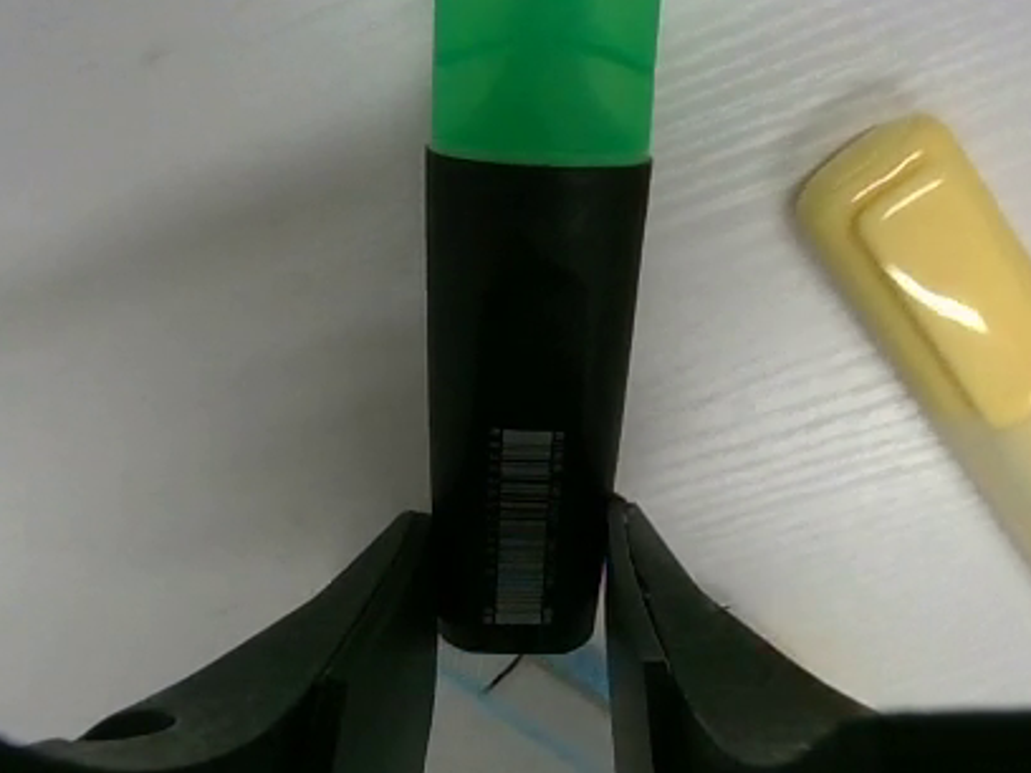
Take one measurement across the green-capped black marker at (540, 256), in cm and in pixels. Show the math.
True size ≈ 2.6 cm
Edges: (428, 251), (638, 261)
Size in pixels = √((638 - 428)² + (261 - 251)²) = 210 px
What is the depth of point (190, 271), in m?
0.15
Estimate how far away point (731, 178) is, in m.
0.15
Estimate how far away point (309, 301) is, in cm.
15.2
